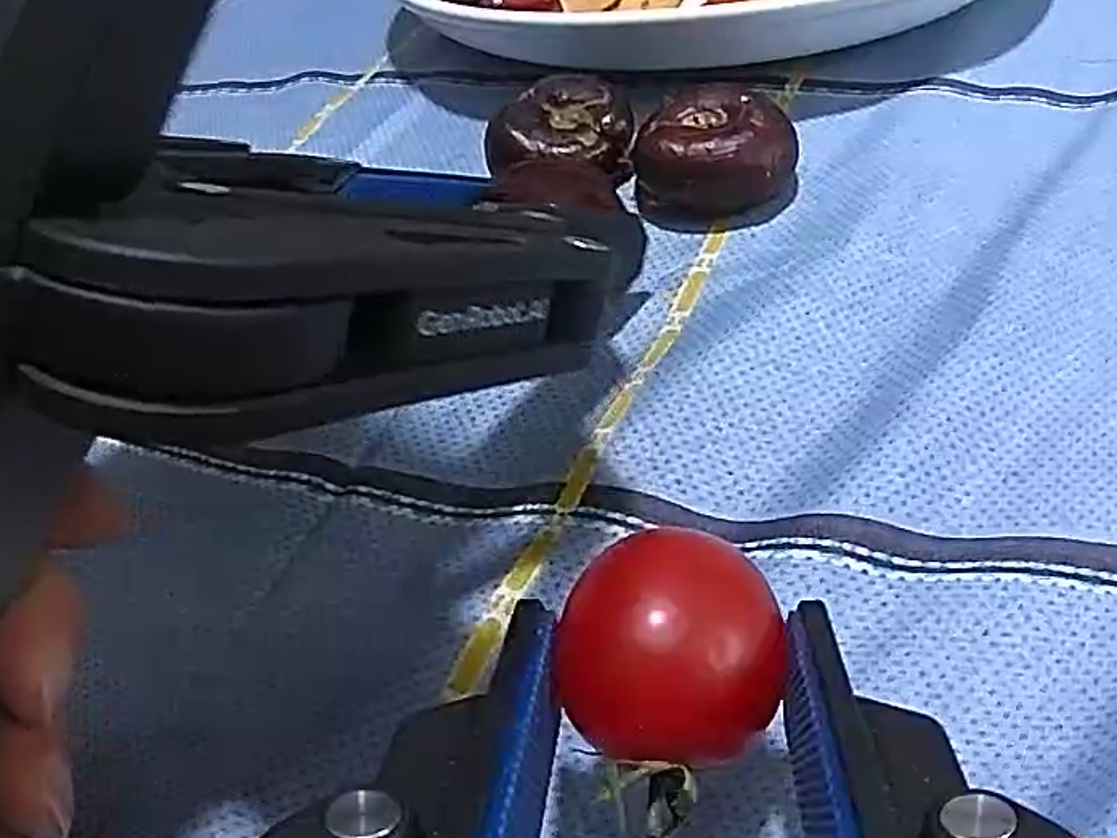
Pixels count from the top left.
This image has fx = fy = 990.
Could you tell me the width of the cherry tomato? 2.8 cm
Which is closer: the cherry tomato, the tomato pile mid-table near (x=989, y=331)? the cherry tomato
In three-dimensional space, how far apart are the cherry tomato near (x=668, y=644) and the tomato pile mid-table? 12.2 cm
